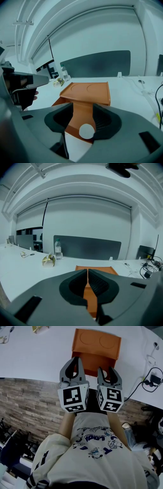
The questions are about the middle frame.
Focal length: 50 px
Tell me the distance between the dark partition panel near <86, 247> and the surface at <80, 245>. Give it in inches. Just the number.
2.6
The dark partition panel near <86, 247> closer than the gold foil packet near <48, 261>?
no
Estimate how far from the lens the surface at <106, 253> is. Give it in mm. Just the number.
523
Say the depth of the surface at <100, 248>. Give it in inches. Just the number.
20.5
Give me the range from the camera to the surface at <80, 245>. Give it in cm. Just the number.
53.9
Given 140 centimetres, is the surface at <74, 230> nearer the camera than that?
yes
